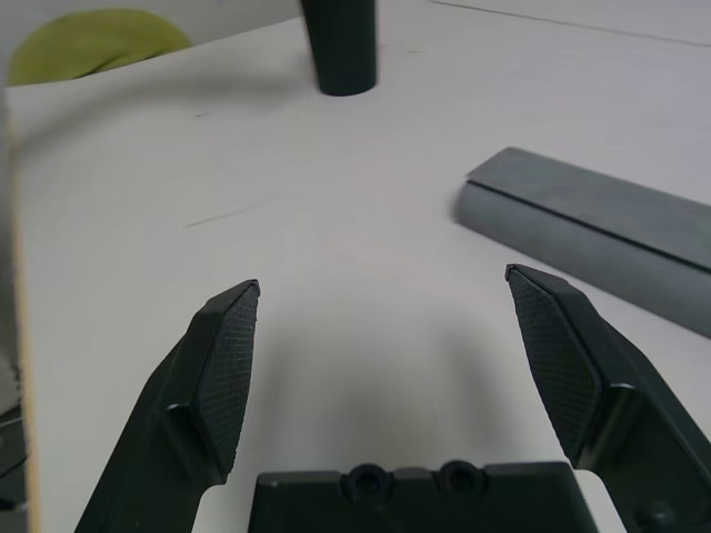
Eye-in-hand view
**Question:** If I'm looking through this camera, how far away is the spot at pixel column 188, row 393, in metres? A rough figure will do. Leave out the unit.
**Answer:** 0.08

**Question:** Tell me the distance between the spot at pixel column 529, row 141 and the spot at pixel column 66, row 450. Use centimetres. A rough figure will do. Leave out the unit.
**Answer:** 32

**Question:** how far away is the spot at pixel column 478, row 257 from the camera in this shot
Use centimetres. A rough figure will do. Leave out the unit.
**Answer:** 23

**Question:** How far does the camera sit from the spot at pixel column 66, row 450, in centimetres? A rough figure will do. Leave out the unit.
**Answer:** 17

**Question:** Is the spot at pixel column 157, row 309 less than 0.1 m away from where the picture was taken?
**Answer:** Nope.

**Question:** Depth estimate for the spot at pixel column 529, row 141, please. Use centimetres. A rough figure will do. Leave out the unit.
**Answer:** 31

